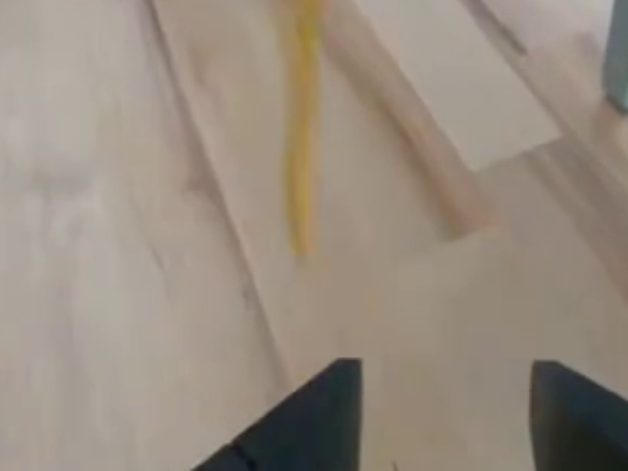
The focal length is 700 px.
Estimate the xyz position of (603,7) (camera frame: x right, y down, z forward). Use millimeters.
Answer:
(134, -105, 310)

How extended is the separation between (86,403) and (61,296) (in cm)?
5.0

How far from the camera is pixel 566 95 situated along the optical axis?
282 millimetres

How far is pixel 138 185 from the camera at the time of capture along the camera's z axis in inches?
11.86

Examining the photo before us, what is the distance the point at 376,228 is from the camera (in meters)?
0.262

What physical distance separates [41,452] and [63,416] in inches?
0.52

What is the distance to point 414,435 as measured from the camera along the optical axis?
21.0cm

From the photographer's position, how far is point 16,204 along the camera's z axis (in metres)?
0.310

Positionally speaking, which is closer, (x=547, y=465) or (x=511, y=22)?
(x=547, y=465)

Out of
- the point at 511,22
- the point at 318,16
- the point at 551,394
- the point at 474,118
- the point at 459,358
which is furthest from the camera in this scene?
the point at 318,16

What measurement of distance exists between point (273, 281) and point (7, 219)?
4.92 inches

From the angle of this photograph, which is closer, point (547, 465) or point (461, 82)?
point (547, 465)

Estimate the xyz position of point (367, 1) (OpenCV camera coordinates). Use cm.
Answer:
(2.8, -11.5, 34.6)

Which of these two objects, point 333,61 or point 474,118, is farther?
point 333,61

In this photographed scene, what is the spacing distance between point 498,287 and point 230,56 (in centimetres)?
18.1

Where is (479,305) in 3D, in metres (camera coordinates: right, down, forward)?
(0.057, 0.024, 0.232)

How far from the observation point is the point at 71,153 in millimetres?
323

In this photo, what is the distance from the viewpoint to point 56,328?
26.5 centimetres

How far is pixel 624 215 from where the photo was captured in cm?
24.1

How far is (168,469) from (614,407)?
0.171 metres

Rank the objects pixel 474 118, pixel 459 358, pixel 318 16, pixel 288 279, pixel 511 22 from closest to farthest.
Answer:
pixel 459 358 → pixel 288 279 → pixel 474 118 → pixel 511 22 → pixel 318 16

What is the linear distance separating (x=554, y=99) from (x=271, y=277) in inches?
5.44

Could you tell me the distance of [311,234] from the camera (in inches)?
10.47
